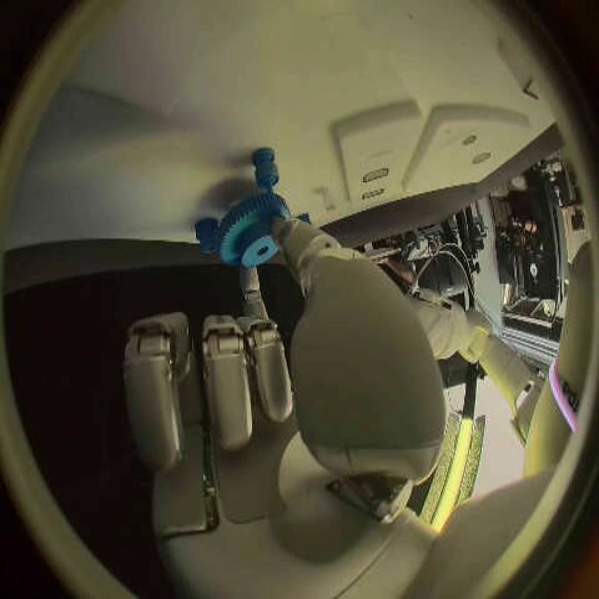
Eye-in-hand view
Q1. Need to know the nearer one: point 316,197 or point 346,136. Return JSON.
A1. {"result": "point 346,136"}

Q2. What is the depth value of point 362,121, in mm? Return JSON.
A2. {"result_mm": 66}

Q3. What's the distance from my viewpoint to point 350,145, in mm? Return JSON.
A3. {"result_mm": 79}

